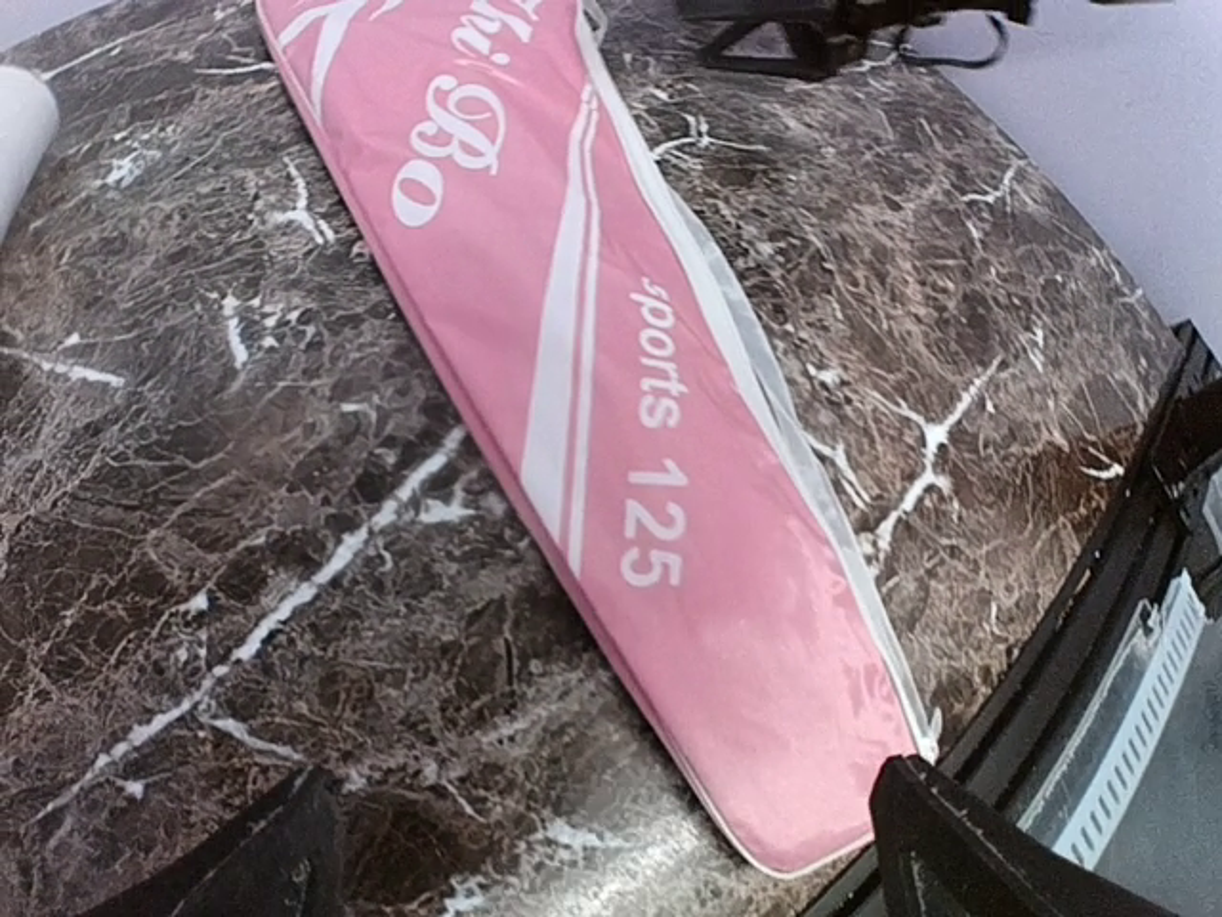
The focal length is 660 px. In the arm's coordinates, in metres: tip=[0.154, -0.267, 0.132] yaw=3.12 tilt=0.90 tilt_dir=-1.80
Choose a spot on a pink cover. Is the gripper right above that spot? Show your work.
Pink cover: at (631, 421)
Where the gripper would land: (518, 781)
Error right in the picture ≈ 0.031 m
Error up in the picture ≈ 0.119 m
Picture right, in the arm's axes = (cos(yaw), sin(yaw)) = (cos(3.12), sin(3.12)) = (-1.000, 0.022)
Picture up, in the arm's axes = (-sin(yaw), cos(yaw)) = (-0.022, -1.000)
Move = error right · picture right + error up · picture up = 0.031 · (-1.000, 0.022) + 0.119 · (-0.022, -1.000) = (-0.034, -0.118) m
New position = tip + move = (0.154, -0.267) + (-0.034, -0.118) = (0.120, -0.385) m
Length of the move = √((-0.034)² + (-0.118)²) = 0.123 m
Lined up (within 0.02 m)? 0.123 ≥ 0.02, so no
